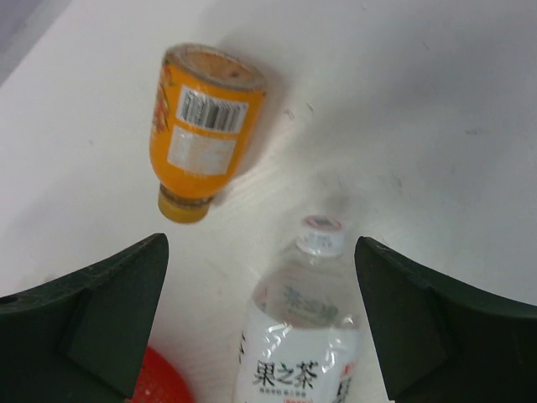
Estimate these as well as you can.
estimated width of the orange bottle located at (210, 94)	0.06 meters.
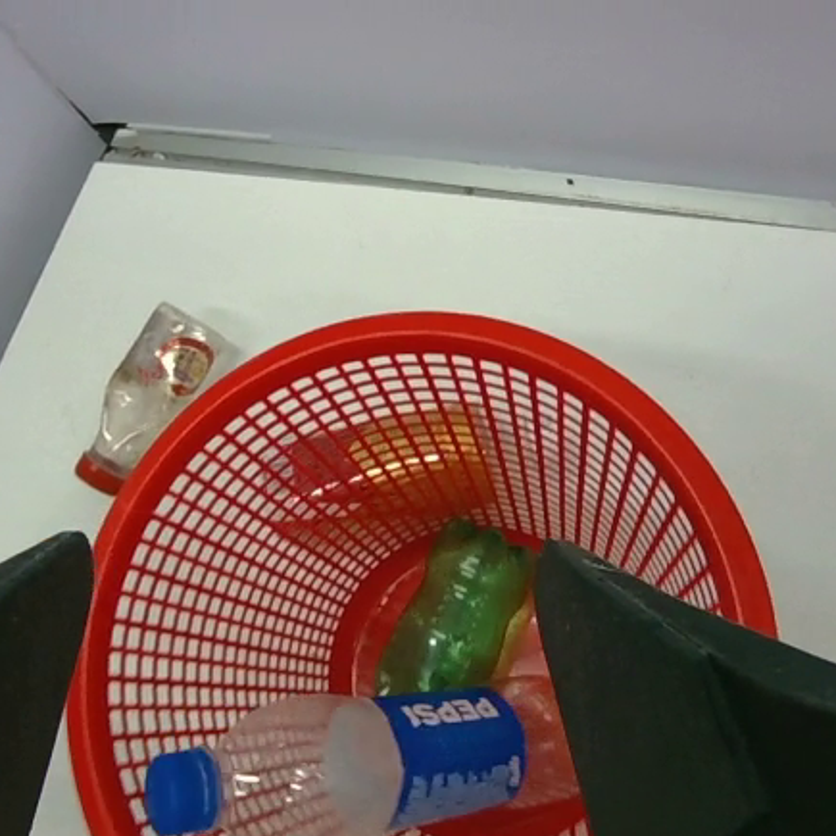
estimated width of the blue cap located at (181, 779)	0.02 meters.
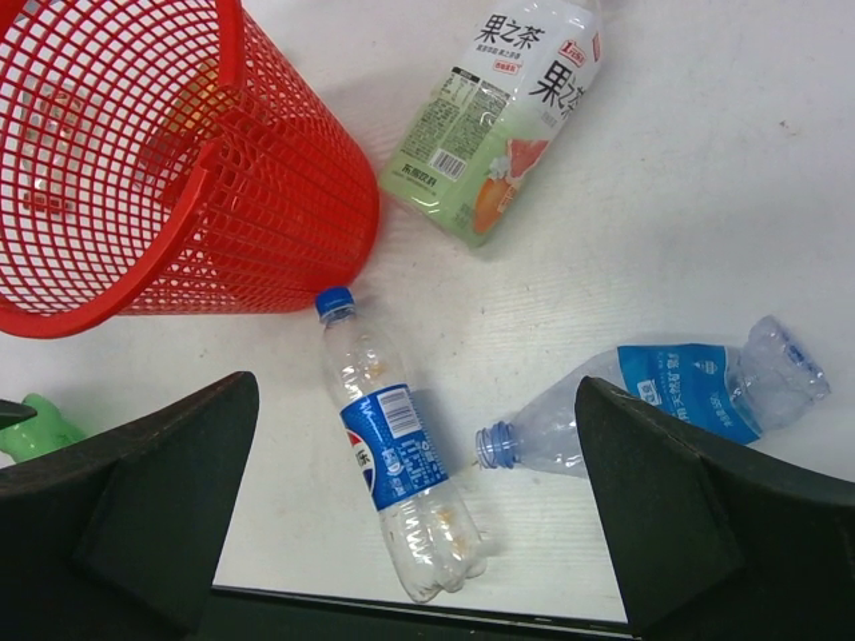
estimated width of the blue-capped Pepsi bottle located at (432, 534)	0.05 meters.
